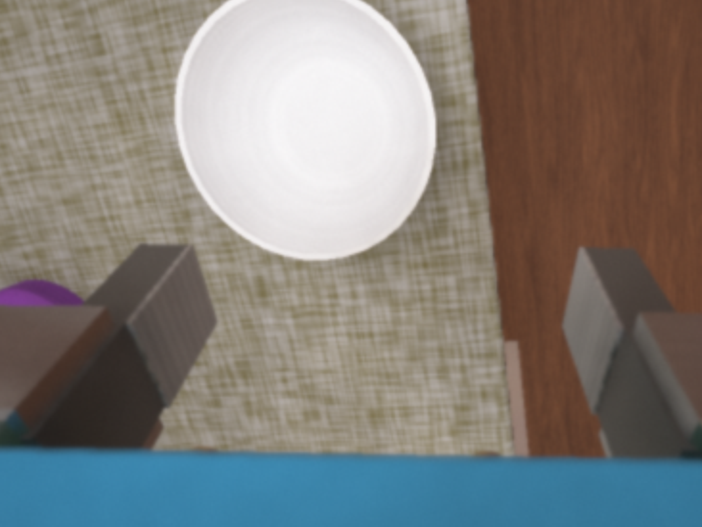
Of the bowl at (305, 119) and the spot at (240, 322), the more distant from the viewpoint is the spot at (240, 322).
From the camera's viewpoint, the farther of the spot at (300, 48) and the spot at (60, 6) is the spot at (60, 6).
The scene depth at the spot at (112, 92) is 295 millimeters.
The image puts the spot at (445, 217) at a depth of 261 millimeters.
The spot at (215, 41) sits 226 millimeters from the camera.
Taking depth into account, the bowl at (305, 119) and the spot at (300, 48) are 37 millimeters apart.
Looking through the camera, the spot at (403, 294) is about 286 millimeters away.
